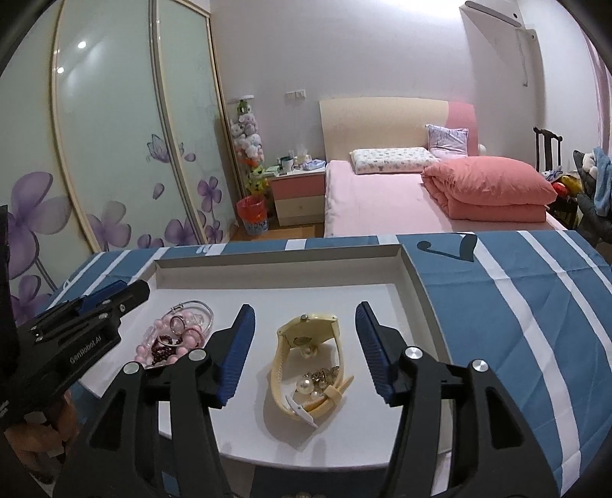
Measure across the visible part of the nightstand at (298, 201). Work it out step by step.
Real size ≈ 46.4 cm
Edges: (296, 169), (301, 224)
Size in the image = sqrt((301 - 296)^2 + (224 - 169)^2) = 55 px
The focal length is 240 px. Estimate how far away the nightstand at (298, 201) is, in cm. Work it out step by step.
Distance = focal length * real size / size in the image = 240 * 46.4 / 55 = 202.5 cm
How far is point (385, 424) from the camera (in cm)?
12.0
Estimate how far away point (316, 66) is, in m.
1.586
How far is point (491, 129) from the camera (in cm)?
157.9
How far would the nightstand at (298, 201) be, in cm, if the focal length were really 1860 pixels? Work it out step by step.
Distance = focal length * real size / size in the image = 1860 * 46.4 / 55 = 1569.2 cm
